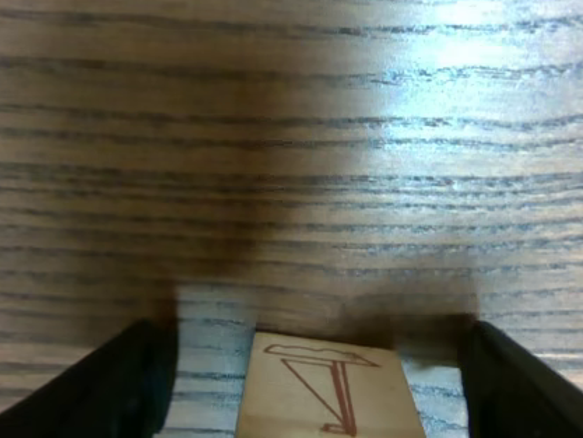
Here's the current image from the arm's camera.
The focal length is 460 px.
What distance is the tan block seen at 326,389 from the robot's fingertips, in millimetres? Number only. 16
